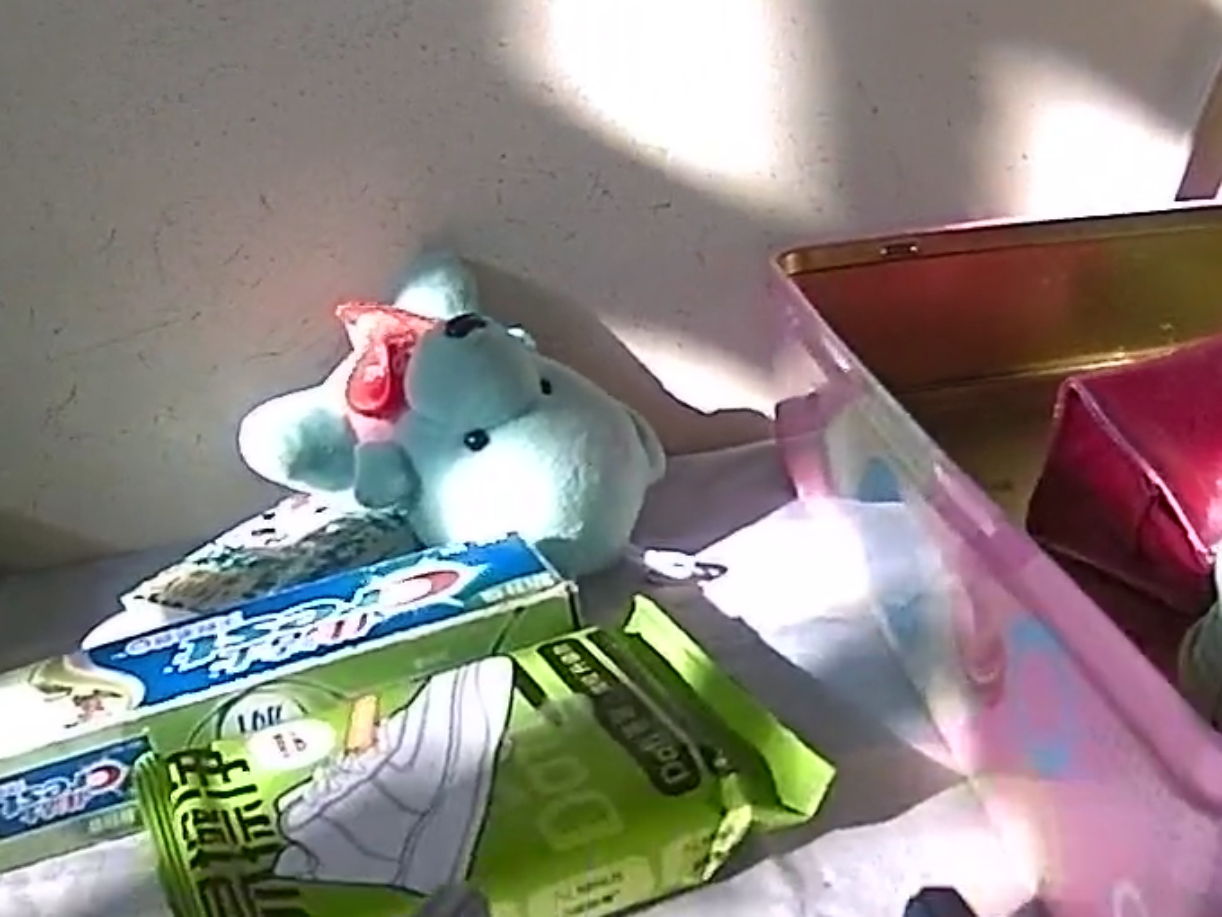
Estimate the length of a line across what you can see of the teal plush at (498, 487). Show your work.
Real size ≈ 9.4 cm
Opposite edges: (347, 358), (595, 571)
Apparent size = √((595 − 347)² + (571 − 358)²) = 327 px
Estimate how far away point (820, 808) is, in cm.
25.7
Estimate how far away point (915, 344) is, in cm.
44.9
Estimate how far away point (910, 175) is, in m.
0.428
